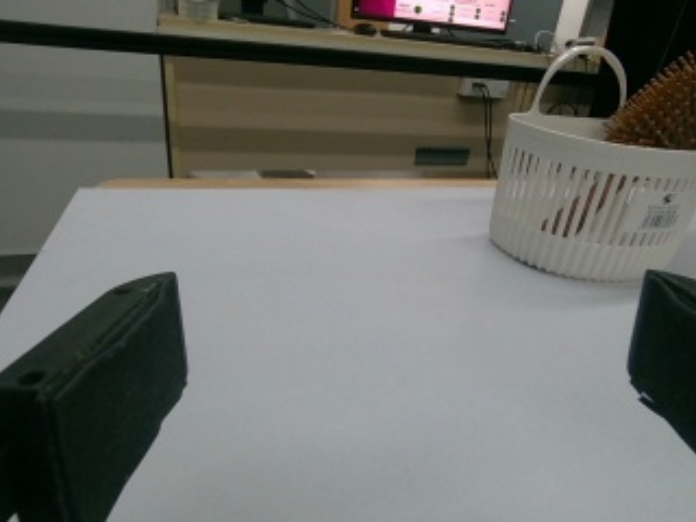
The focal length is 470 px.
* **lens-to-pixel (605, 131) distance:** 401 millimeters.
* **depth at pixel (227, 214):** 401 millimeters.
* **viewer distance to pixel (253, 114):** 1421 millimeters.
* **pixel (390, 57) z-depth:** 1151 millimeters.
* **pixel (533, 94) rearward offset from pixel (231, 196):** 1181 millimeters.
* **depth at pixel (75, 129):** 1271 millimeters.
